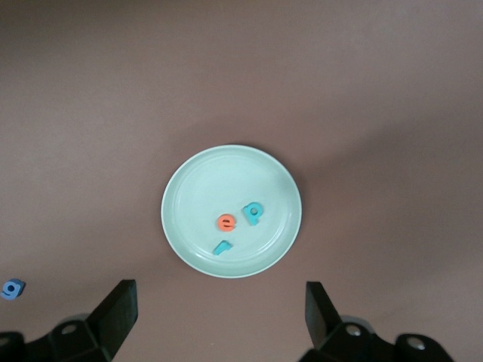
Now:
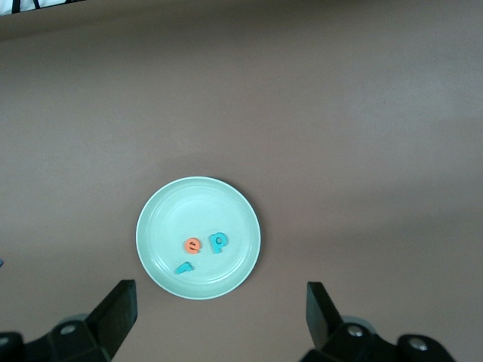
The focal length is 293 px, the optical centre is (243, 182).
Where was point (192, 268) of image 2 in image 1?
[231, 245]
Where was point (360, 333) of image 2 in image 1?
on the gripper
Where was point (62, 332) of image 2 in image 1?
on the gripper
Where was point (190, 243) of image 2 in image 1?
[223, 220]
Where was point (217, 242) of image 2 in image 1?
[252, 213]
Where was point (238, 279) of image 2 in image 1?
[282, 247]
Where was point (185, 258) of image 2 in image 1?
[221, 237]
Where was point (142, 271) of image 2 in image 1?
[177, 260]
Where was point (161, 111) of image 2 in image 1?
[156, 77]
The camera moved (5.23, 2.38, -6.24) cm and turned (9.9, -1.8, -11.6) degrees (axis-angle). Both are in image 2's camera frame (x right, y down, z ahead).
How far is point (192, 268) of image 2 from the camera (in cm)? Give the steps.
Same point in image 1: (231, 245)
Lens distortion: small
Without the rotation = (231, 245) rotated by (-9.9, 1.8, 11.6) degrees = (221, 297)
Parallax in x = 221 - 192 = 29 px
Pixels from centre = 221 - 243 = -22 px
Depth = (focal length * move right - pixels from centre * move ahead) / parallax = (293 * 5.23 - (-22) * (-6.24)) / 29 = (1532.39 - 137.28) / 29 = 1395.11 / 29 = 48.1 cm
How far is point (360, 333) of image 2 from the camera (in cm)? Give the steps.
Same point in image 1: it moves with the camera, so can't triangulate
Depth by eye ~ 10.2 cm
